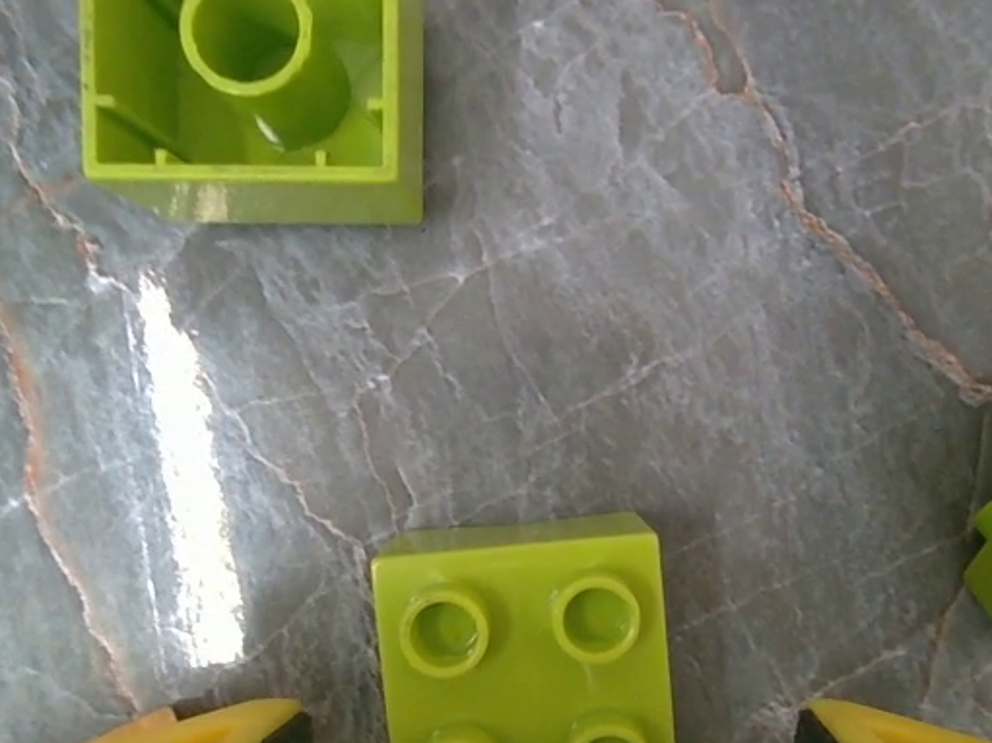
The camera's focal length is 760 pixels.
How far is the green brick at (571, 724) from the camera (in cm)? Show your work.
Actual span ≈ 3.1 cm
Opposite edges: (391, 741), (671, 716)
Span in the image = √((671 - 391)² + (741 - 716)²) = 281 px
Depth = focal length · actual span / span in the image = 760 · 3.1 / 281 = 8.4 cm
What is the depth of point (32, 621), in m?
0.102
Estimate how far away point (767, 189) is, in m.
0.100
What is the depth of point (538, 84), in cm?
9.9
